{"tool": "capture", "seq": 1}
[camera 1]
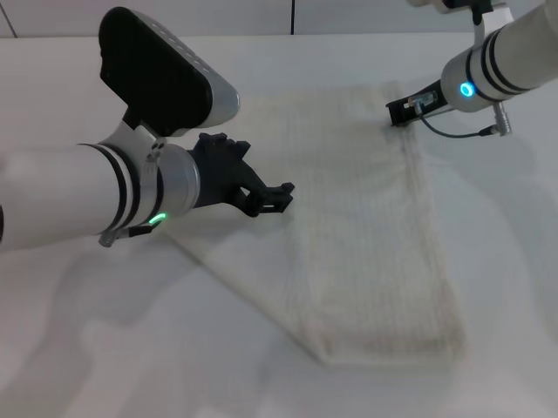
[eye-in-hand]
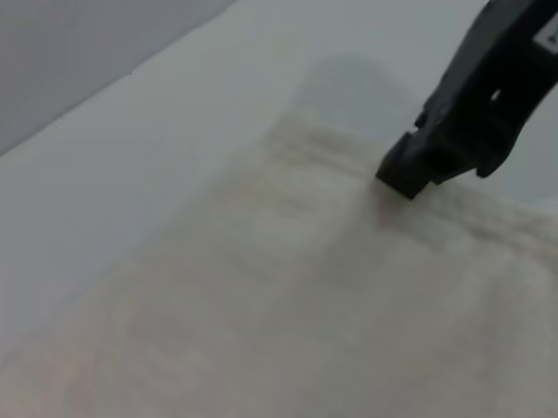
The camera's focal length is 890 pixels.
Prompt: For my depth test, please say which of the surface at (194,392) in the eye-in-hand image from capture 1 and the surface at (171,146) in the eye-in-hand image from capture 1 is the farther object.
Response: The surface at (171,146) in the eye-in-hand image from capture 1

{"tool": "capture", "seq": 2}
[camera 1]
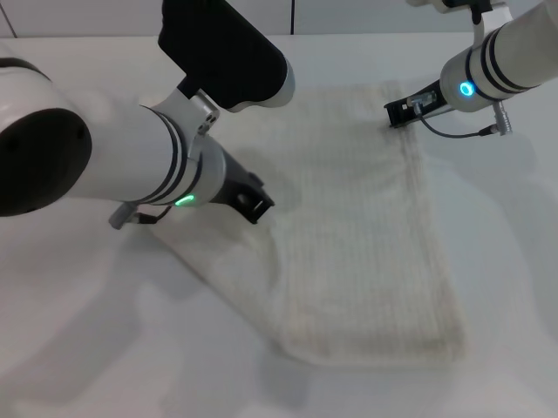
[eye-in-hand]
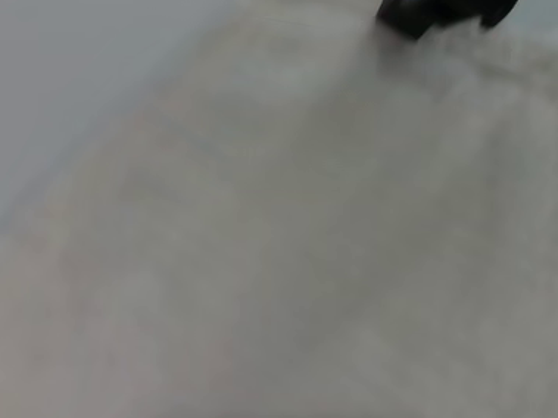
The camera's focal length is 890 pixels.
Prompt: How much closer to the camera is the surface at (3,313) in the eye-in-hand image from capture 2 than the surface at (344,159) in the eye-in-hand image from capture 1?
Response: 9.1 cm

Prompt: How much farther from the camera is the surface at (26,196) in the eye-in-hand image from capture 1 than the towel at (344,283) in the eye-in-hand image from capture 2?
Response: 10.7 cm

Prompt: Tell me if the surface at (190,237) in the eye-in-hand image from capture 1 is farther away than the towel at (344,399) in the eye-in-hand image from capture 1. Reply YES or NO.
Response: YES

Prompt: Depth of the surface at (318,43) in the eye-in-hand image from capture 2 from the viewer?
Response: 37.5 cm

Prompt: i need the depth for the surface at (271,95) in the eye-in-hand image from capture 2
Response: 36.4 cm

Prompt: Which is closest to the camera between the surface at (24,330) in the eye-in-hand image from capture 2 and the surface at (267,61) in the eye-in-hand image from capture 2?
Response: The surface at (24,330) in the eye-in-hand image from capture 2

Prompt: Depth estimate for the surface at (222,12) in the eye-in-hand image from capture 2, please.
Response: 39.3 cm

